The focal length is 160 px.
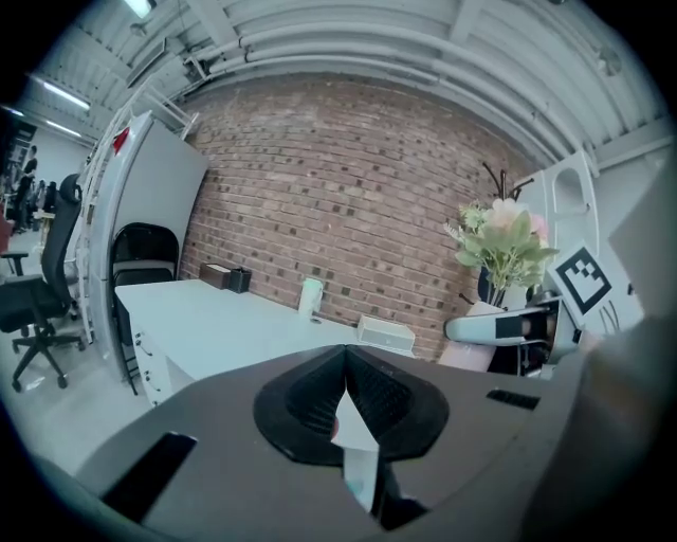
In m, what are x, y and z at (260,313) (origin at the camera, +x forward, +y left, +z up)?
(0.647, 0.350, -0.195)

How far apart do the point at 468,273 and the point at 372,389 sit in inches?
39.60

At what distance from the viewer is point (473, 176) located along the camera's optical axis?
2.472 feet

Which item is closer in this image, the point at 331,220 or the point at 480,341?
the point at 480,341

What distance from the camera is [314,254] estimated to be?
0.817m

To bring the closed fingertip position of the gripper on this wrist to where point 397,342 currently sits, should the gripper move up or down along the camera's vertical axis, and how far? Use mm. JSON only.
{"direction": "down", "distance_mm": 263}

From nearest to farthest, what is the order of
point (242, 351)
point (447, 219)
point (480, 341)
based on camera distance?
point (480, 341)
point (242, 351)
point (447, 219)

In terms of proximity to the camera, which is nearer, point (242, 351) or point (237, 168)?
point (242, 351)

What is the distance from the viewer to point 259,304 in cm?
73.4

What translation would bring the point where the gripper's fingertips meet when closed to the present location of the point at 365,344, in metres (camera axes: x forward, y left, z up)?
(0.528, -0.098, -0.265)

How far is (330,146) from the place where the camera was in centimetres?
79.3

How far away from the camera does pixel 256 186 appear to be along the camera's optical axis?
82.1cm

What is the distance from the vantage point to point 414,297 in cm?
80.0

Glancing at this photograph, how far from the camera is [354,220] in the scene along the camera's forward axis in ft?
2.631

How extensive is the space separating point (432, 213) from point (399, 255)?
30.8cm

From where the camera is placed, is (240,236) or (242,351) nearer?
(242,351)

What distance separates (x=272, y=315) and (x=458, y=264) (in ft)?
3.291

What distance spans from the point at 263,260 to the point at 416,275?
826 mm

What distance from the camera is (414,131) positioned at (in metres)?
0.763

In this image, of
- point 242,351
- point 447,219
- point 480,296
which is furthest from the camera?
point 447,219

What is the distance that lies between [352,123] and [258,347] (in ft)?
4.064

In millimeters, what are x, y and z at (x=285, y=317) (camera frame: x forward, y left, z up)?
(695, 254, -218)

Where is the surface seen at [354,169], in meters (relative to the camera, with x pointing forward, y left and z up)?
(0.792, -0.079, 0.548)

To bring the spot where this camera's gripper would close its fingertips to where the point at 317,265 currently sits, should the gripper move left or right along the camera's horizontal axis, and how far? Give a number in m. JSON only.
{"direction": "left", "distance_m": 0.125}

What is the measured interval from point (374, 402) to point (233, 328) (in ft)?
1.859

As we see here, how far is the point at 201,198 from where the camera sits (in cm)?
84.2

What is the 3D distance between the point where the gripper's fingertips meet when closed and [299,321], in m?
0.643
